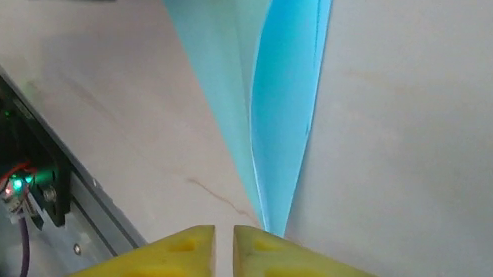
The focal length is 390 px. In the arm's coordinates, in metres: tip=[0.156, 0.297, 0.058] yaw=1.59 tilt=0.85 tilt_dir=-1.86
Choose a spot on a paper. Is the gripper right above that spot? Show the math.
Paper: pixel (248, 2)
Spot straight below the gripper: (336, 184)
Gap right in the image ≈ -0.039 m
Gap up in the image ≈ 0.057 m
Image right, in the arm's axes = (cos(yaw), sin(yaw)) = (cos(1.59), sin(1.59)) = (-0.019, 1.000)
Image up, in the arm's axes = (-sin(yaw), cos(yaw)) = (-1.000, -0.019)
Move = gap right * image right + gap up * image up = -0.039 * (-0.019, 1.000) + 0.057 * (-1.000, -0.019) = (-0.056, -0.040) m
New position = tip + move = (0.156, 0.297) + (-0.056, -0.040) = (0.100, 0.257) m
Length of the move = sqrt((-0.056)^2 + (-0.040)^2) = 0.069 m
Lined up (within 0.02 m)? 0.069 >= 0.02, so no
